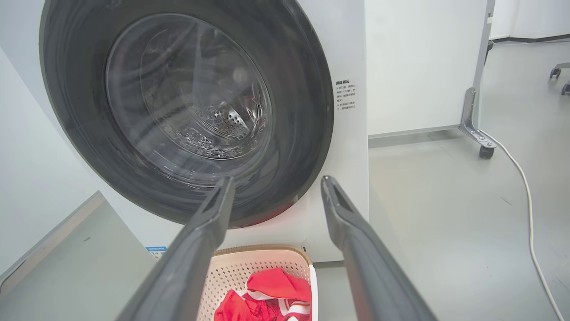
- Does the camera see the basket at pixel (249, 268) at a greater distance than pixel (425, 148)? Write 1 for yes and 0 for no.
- 0
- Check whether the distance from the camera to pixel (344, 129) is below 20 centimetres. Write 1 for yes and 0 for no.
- 0
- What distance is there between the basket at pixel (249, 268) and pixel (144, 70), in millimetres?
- 450 millimetres.
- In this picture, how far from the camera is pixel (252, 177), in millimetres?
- 427 millimetres.
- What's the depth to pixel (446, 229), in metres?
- 0.61 metres.
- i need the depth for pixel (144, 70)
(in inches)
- 15 inches.
